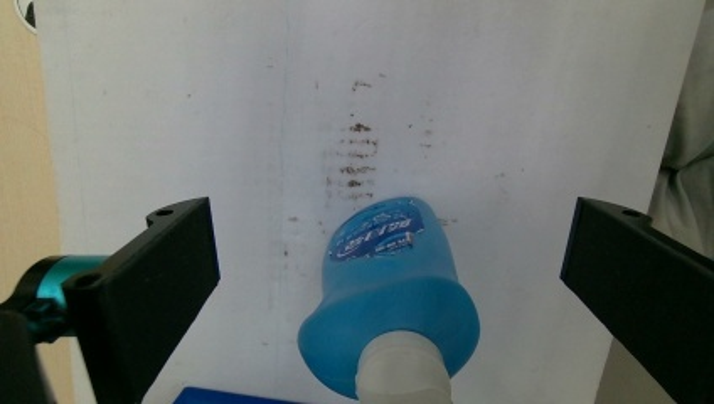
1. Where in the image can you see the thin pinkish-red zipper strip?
not in frame
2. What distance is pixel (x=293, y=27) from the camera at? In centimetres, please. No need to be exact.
28 cm
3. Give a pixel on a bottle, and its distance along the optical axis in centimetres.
(x=391, y=298), 15 cm
